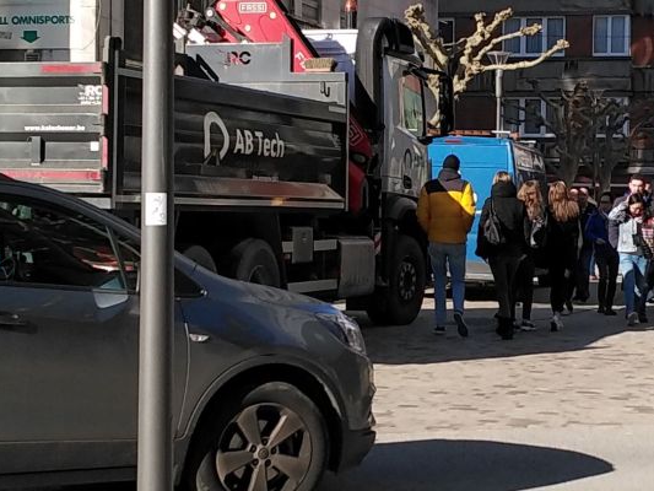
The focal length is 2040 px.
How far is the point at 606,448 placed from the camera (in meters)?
9.85

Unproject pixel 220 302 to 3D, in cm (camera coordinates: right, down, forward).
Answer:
(-39, 21, 743)

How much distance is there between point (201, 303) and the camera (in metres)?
7.35

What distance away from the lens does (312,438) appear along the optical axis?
25.1ft

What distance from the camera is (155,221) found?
5.25 m

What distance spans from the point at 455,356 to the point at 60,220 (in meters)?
8.21

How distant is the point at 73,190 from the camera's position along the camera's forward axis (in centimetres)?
1301

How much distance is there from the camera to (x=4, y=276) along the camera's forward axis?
7.02 metres

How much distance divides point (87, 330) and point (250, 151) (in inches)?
287

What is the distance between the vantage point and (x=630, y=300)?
1891cm

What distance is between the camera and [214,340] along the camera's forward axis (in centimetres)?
727

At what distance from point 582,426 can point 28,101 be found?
4344 millimetres

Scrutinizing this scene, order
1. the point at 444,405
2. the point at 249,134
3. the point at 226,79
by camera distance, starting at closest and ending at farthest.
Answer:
the point at 444,405, the point at 249,134, the point at 226,79

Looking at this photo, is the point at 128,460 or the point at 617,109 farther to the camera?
the point at 617,109

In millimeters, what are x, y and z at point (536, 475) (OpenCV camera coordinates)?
(924, 1013, 8961)

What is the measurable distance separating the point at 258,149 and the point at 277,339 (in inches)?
273

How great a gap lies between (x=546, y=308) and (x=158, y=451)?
55.5 ft

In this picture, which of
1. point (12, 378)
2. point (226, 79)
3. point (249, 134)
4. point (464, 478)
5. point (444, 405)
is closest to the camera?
point (12, 378)

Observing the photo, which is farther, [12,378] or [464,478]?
[464,478]

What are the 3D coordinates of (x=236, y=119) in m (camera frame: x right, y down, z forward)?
(-0.61, -0.85, 13.88)

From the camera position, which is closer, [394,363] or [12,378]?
[12,378]

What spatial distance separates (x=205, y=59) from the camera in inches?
648

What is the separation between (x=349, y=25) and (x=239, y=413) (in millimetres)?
26966
